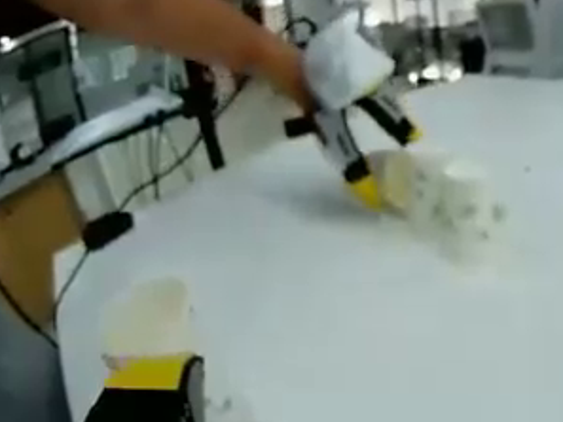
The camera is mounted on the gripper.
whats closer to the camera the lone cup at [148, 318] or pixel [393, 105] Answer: The lone cup at [148, 318]
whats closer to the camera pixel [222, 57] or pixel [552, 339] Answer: Pixel [552, 339]
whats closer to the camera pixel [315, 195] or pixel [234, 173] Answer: Pixel [315, 195]
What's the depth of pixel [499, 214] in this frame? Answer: 30.6 cm
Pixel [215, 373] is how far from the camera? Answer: 29.6 cm
